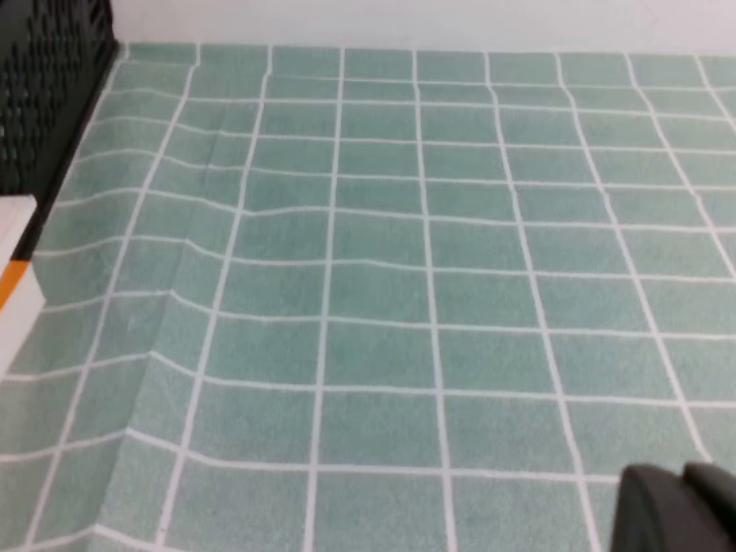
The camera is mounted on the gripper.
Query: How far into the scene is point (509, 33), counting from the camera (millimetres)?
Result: Approximately 574 mm.
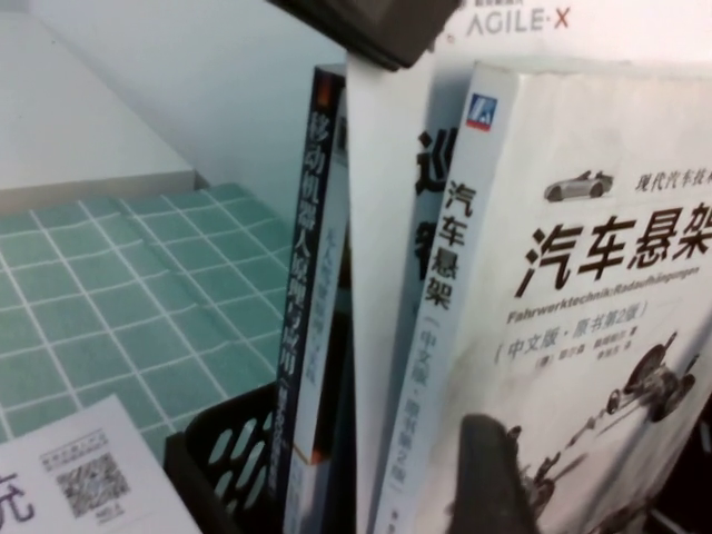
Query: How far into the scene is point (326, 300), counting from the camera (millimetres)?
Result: Approximately 237 mm.
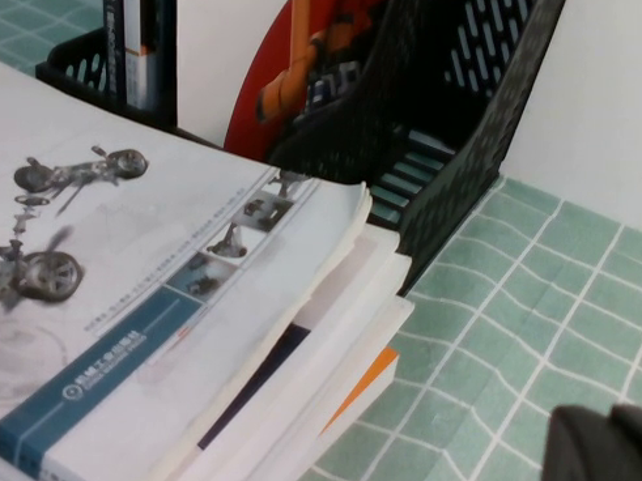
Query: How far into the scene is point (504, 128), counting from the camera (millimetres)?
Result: Approximately 595 mm.
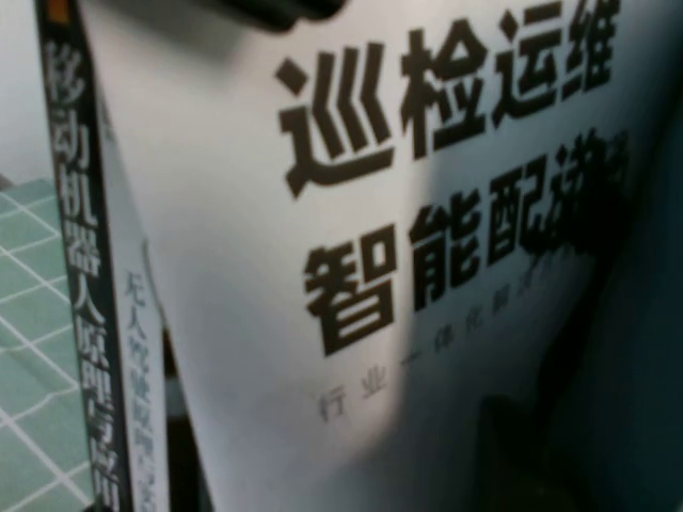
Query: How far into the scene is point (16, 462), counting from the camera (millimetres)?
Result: Approximately 326 mm.
